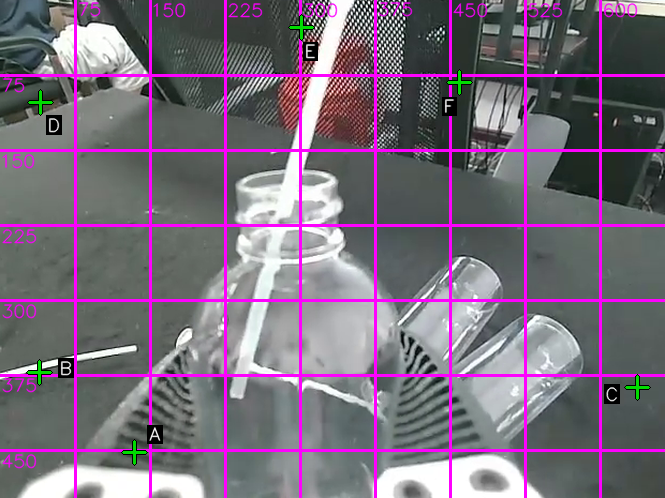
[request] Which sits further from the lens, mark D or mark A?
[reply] Mark D, it's more distant.
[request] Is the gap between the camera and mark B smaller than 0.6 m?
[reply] yes
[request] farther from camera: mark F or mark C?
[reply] Mark F is the farther one.
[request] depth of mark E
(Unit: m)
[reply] Close to 0.499 m.
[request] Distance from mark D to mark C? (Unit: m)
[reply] approx 1.758 m
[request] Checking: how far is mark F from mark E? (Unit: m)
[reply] About 0.171 m, straight-line.
